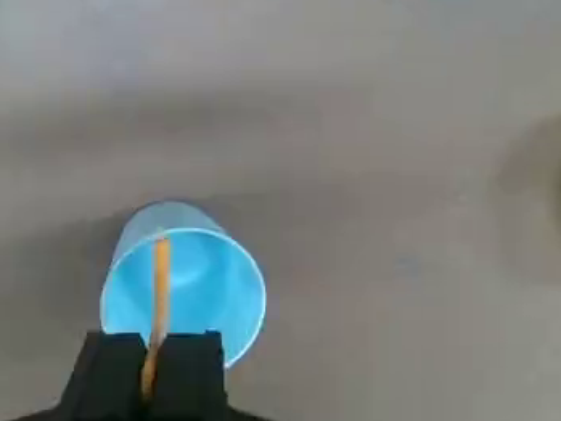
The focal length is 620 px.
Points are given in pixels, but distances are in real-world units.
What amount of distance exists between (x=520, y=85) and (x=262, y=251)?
0.18 metres

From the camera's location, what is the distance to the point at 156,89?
33.1 cm

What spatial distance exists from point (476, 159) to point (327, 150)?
96mm

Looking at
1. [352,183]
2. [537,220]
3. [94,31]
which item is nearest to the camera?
[94,31]

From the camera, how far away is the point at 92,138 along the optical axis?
32.9 centimetres

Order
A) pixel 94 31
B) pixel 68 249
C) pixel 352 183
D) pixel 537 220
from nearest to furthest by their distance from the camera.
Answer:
pixel 94 31 → pixel 68 249 → pixel 352 183 → pixel 537 220

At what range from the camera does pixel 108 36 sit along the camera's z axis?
1.038ft

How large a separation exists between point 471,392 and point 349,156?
0.620ft

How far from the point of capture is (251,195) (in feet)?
1.19

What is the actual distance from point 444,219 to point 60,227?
0.760ft

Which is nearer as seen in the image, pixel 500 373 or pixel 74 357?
pixel 74 357

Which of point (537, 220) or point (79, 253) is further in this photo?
point (537, 220)

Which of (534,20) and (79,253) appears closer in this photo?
(79,253)

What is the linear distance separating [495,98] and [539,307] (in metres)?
0.14

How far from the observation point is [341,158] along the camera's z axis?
14.61 inches

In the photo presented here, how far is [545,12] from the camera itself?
382 mm

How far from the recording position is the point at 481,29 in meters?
0.37

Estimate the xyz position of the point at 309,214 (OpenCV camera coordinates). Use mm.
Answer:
(16, 2, 375)

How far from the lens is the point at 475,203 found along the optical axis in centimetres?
40.3

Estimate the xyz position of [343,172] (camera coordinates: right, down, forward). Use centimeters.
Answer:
(3.6, -2.3, 37.4)

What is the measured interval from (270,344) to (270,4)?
20.3 cm

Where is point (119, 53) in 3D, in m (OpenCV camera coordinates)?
(-0.086, -0.084, 0.320)

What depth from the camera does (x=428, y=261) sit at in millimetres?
405
